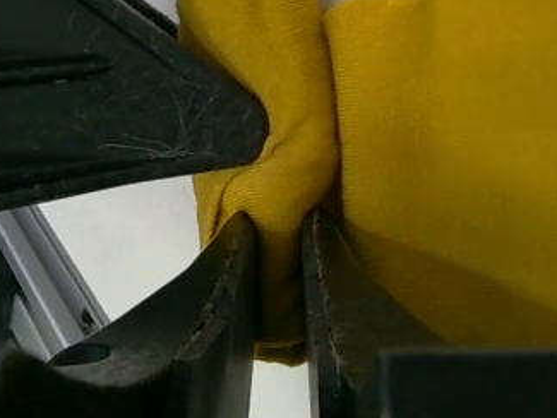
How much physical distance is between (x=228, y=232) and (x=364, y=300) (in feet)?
0.139

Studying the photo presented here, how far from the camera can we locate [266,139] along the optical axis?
0.470 ft

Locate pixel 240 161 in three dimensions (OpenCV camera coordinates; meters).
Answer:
(-0.008, -0.010, 0.144)

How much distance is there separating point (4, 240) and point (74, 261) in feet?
0.213

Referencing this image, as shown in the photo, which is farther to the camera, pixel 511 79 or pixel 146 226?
pixel 146 226

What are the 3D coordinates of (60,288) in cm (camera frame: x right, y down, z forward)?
(-9.4, 3.4, 30.2)

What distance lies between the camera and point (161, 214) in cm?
22.8

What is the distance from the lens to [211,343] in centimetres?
8.2

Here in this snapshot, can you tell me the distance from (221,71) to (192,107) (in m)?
0.010

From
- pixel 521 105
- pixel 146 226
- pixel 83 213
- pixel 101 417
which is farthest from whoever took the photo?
pixel 83 213

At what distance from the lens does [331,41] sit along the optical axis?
0.468 ft

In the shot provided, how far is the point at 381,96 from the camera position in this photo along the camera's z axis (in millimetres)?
136

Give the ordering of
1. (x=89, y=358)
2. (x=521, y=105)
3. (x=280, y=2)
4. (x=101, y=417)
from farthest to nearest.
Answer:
(x=280, y=2) > (x=521, y=105) > (x=89, y=358) > (x=101, y=417)

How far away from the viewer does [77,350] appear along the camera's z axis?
80 mm

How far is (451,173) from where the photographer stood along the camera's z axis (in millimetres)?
127

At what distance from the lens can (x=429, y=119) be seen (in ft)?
0.424

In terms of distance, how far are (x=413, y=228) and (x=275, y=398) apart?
0.261ft

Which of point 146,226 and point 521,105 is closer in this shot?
point 521,105

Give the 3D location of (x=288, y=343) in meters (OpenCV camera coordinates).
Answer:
(0.002, 0.027, 0.142)

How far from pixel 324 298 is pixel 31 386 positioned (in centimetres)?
5.9

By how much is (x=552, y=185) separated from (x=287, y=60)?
0.059 meters

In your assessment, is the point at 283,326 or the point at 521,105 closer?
the point at 521,105

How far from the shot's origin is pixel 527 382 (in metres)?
0.033
